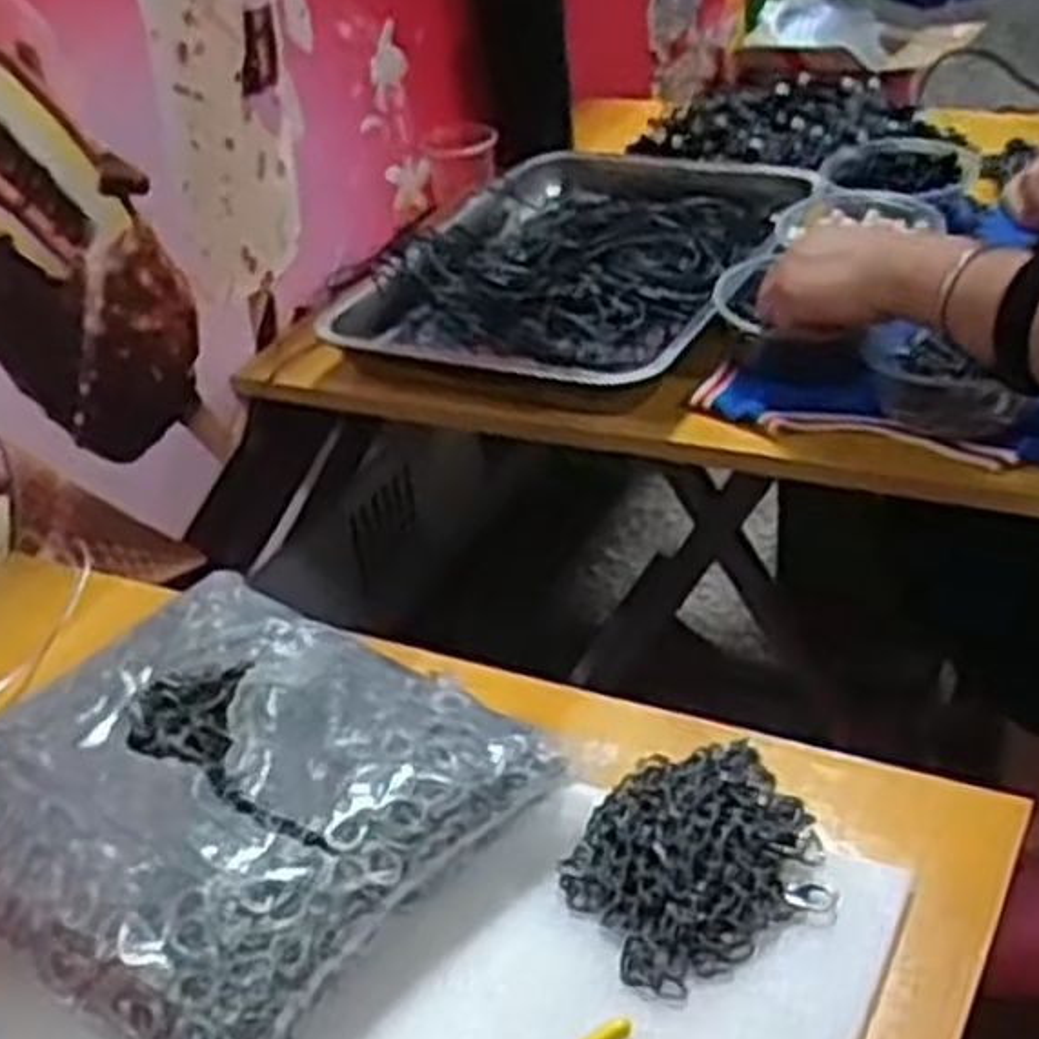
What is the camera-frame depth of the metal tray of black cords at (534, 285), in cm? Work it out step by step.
Edge pixels: (318, 331), (813, 177)
Physical size across the view ≈ 39.1 cm
Size in pixels = √((813 - 318)² + (331 - 177)²) = 518 px
Focal length ≈ 1370 px
Distance from the camera = focal length · physical size / size in pixels = 1370 · 39.1 / 518 = 103.4 cm
